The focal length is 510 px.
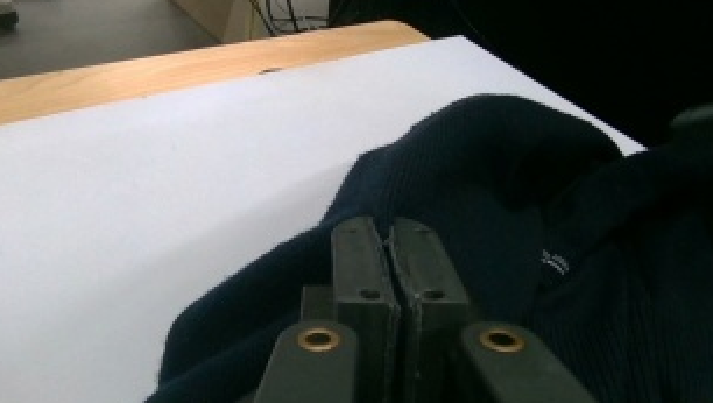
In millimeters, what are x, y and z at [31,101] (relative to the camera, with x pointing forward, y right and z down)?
(395, -261, -81)

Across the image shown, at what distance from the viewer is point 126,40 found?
66.52 inches

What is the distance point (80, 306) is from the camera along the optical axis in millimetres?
247

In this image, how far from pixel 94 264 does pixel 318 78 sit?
11.12 inches

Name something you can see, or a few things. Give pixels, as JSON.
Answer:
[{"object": "sweater", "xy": [534, 255]}]

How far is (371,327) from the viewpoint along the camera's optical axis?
0.081 m

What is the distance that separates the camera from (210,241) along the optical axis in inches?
11.83

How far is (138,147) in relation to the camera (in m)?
0.351

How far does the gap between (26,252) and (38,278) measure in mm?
21

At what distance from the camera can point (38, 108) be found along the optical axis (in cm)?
39.0

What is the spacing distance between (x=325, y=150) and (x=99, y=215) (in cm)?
17.1

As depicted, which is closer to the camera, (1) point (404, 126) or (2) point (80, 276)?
(2) point (80, 276)

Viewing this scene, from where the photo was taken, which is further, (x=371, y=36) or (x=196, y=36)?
(x=196, y=36)

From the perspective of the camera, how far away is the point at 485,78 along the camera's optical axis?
1.833 feet

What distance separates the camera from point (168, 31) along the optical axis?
70.79 inches

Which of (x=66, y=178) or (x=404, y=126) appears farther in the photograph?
(x=404, y=126)

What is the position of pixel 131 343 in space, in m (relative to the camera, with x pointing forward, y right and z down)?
(0.239, -0.111, 0.070)

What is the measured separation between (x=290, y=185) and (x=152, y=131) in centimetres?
11.2
